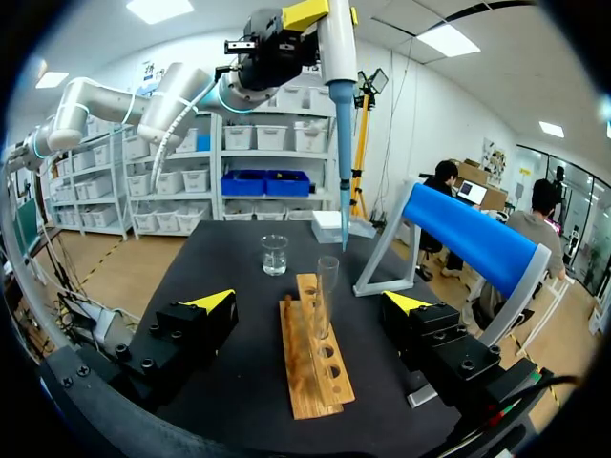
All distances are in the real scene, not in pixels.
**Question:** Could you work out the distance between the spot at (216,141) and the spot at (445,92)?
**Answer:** 3.39 meters

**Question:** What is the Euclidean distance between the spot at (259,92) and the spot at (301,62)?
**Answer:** 0.09 meters

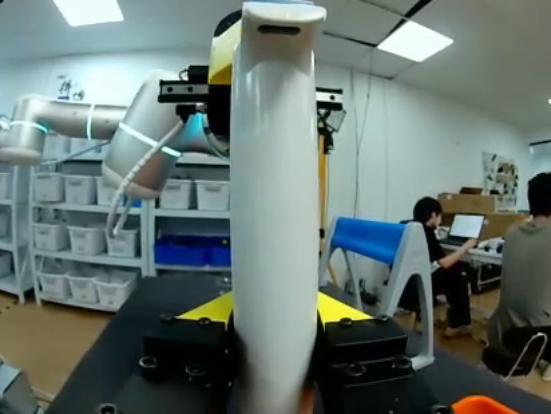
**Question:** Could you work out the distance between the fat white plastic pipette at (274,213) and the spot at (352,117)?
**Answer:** 3.18 meters

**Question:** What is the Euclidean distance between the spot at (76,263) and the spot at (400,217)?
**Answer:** 3.55 meters

